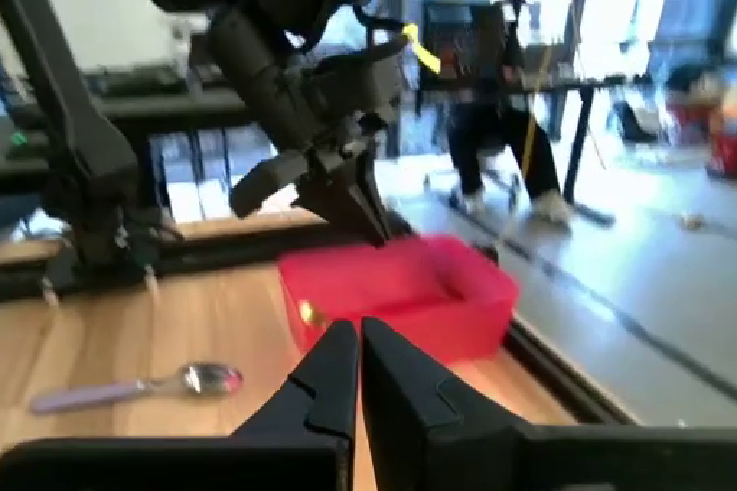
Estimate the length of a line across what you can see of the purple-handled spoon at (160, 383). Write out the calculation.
True span ~ 16.7 cm
Endpoints: (35, 397), (242, 375)
Span in the image = sqrt((242 - 35)**2 + (397 - 375)**2) = 208 px
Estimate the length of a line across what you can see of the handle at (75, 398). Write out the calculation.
True span ~ 9.1 cm
Endpoints: (30, 406), (147, 387)
Span in the image = sqrt((147 - 30)**2 + (406 - 387)**2) = 119 px
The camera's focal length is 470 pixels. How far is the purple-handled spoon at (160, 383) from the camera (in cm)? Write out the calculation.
Distance from the camera = focal length * true span / span in the image = 470 * 16.7 / 208 = 37.7 cm
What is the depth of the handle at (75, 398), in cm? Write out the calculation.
Distance from the camera = focal length * true span / span in the image = 470 * 9.1 / 119 = 35.9 cm
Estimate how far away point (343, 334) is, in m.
0.093
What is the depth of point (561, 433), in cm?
3.6
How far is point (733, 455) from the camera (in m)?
0.034
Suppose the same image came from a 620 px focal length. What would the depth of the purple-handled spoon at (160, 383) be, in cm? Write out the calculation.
Distance from the camera = focal length * true span / span in the image = 620 * 16.7 / 208 = 49.8 cm
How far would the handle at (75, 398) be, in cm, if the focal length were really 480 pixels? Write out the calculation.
Distance from the camera = focal length * true span / span in the image = 480 * 9.1 / 119 = 36.7 cm
